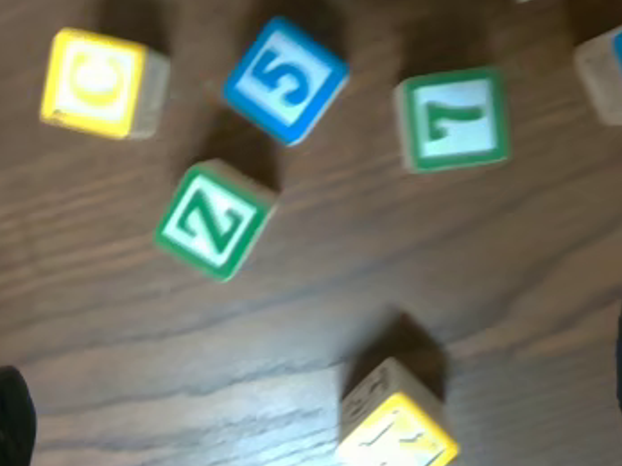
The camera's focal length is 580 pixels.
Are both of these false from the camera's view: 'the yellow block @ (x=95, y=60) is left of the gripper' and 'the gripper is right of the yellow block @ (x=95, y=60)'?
no
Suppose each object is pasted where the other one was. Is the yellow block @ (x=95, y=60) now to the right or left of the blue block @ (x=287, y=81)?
right
